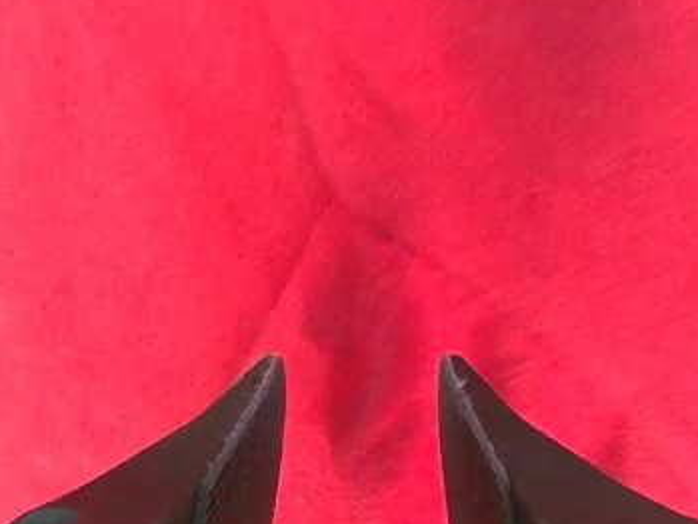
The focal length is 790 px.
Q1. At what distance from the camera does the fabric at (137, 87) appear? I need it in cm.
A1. 16

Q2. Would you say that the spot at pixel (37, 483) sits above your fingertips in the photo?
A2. no

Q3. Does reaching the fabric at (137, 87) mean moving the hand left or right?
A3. left

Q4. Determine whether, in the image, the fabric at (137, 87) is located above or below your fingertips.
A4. above

